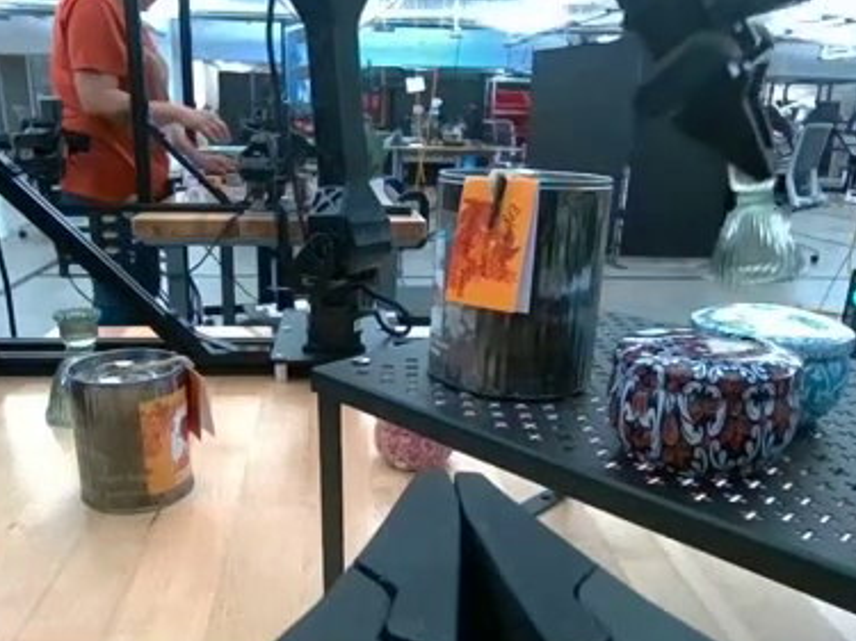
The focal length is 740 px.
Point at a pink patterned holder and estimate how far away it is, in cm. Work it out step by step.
Position in the image: (701, 386)
Edges: (610, 390), (798, 419)
Size in pixels = √((798 - 610)² + (419 - 390)²) = 190 px
Real size ≈ 6.1 cm
Distance = focal length × real size / size in pixels = 740 × 6.1 / 190 = 23.8 cm
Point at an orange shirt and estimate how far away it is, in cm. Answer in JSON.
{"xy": [108, 176], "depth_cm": 196.0}
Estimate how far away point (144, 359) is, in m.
0.508
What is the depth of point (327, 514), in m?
0.372
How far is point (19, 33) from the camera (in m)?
3.372
